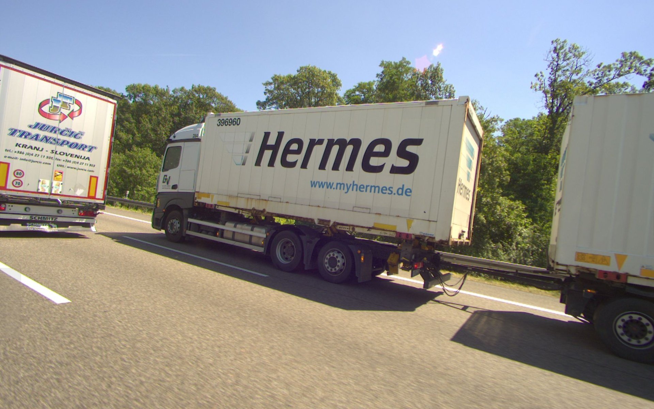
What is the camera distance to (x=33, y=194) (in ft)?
23.4

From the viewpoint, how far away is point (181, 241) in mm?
11189

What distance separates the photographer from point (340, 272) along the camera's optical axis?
7.57m

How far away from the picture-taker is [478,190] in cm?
608

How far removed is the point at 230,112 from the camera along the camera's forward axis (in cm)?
965

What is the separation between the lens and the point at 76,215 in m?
8.11

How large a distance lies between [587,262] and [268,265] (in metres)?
6.93

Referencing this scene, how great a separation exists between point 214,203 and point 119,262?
10.8 ft

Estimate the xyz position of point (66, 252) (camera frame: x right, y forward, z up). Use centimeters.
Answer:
(-566, 726, -80)

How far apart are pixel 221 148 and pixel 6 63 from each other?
4.60 metres

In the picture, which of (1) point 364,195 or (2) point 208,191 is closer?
(1) point 364,195

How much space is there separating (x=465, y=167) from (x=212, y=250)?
24.8 feet

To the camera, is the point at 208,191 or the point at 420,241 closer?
the point at 420,241

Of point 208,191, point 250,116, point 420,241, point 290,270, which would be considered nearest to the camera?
point 420,241

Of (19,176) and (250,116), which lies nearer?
(19,176)

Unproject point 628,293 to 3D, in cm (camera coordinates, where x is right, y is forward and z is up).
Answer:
(482, 541, -123)

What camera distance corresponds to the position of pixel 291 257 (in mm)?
8134

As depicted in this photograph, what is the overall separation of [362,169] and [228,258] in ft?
14.4

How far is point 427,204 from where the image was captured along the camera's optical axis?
6.50 meters

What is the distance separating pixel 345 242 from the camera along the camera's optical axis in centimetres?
789

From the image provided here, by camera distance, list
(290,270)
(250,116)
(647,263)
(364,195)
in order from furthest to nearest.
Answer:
(250,116) > (290,270) > (364,195) > (647,263)

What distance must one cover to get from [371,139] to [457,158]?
185 cm

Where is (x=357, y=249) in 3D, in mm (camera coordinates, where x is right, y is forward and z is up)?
(670, 7894, -801)
